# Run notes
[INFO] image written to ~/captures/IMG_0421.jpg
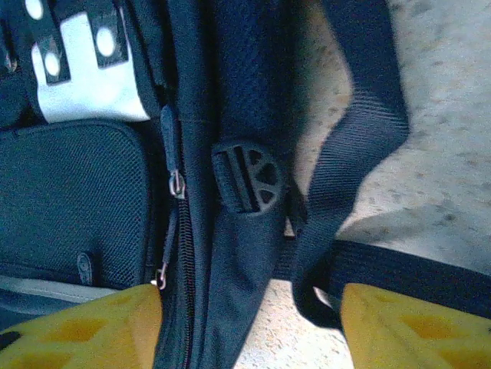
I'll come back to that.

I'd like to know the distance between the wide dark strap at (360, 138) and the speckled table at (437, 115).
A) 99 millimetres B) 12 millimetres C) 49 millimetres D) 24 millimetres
D
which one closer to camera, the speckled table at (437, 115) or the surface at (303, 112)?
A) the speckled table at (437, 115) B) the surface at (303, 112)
A
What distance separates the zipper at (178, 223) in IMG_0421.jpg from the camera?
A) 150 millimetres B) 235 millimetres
A
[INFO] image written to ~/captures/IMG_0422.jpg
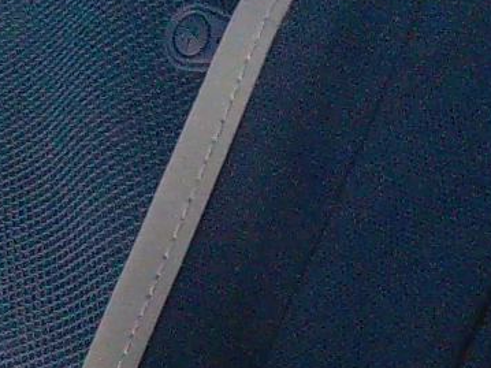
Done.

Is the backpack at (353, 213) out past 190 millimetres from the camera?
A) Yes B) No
B
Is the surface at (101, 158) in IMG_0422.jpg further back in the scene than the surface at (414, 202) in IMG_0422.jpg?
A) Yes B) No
A
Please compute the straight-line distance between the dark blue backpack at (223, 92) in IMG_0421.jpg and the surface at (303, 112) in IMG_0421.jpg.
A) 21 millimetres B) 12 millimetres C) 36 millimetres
C
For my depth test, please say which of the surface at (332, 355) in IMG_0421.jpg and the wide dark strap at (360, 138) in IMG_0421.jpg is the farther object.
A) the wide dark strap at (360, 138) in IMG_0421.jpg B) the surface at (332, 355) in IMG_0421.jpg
B
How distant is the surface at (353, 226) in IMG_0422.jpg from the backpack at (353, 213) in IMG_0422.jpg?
2 millimetres
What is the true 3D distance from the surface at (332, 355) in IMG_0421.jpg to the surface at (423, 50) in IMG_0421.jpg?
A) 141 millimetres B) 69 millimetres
A
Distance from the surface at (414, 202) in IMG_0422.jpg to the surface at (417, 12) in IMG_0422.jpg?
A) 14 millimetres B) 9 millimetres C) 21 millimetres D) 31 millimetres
D
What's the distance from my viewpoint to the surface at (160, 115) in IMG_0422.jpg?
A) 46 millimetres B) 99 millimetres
B
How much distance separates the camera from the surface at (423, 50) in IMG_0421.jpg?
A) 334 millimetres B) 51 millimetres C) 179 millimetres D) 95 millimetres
D
